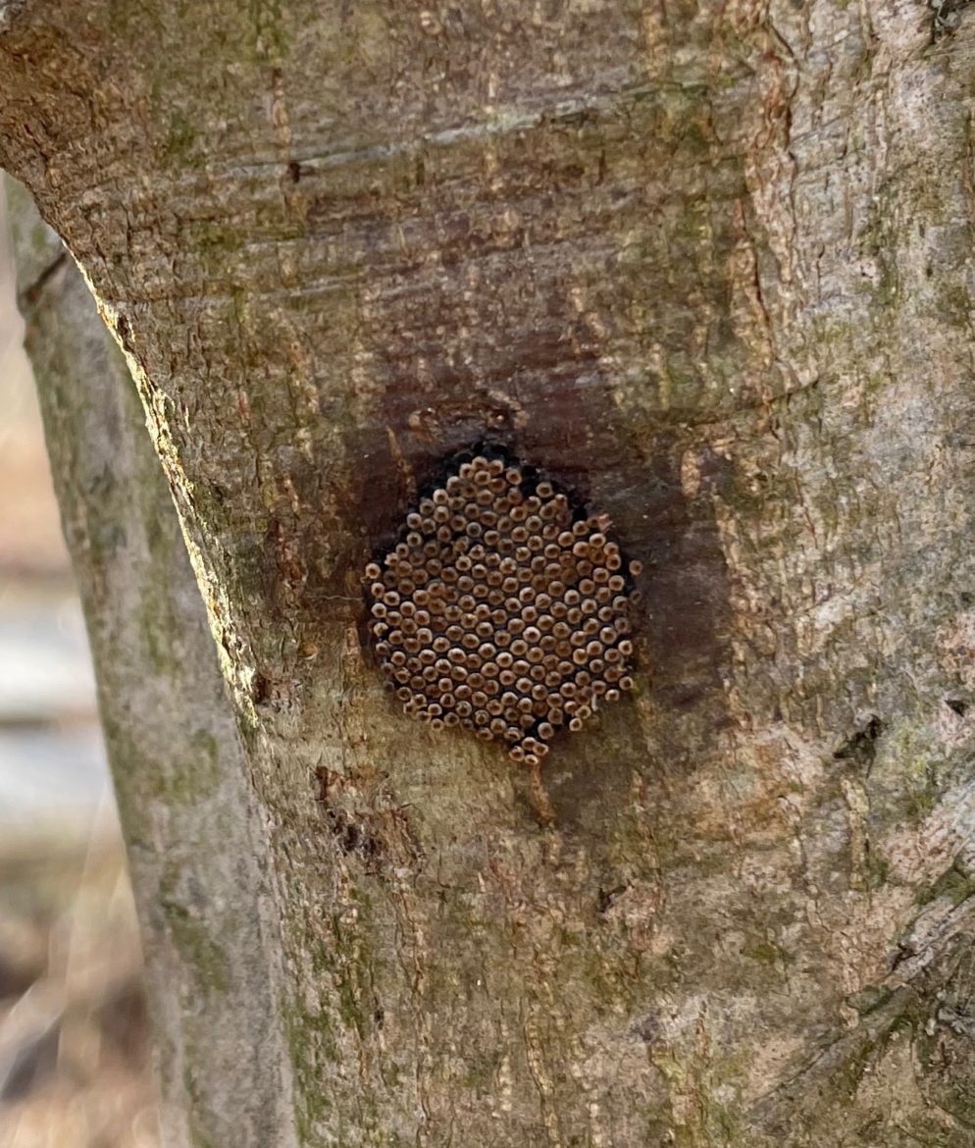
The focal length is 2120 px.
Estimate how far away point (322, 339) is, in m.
0.136
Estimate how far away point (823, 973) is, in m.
0.145
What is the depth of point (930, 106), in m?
0.139
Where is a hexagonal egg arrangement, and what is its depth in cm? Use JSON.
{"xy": [502, 607], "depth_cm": 14.1}
